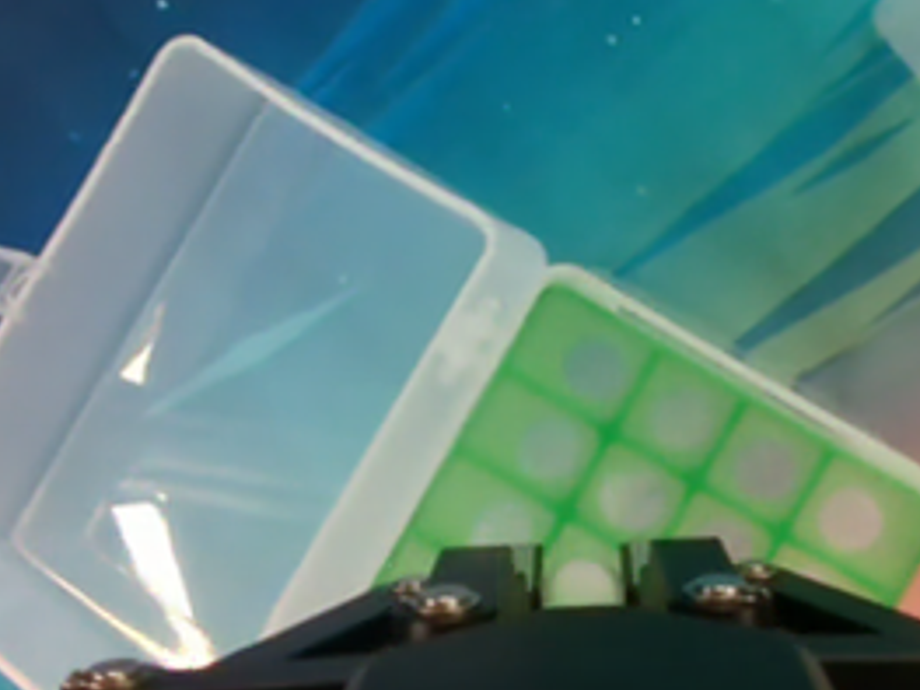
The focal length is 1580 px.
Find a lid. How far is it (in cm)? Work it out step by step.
Position in the image: (190, 443)
Opposite edges: (25, 686), (355, 137)
Size in the image = √((355 - 25)² + (686 - 137)²) = 641 px
Physical size ≈ 15.6 cm
Distance from the camera = focal length × physical size / size in the image = 1580 × 15.6 / 641 = 38.5 cm
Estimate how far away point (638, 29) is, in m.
0.423
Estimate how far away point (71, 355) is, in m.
0.387
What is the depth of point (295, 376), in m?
0.419
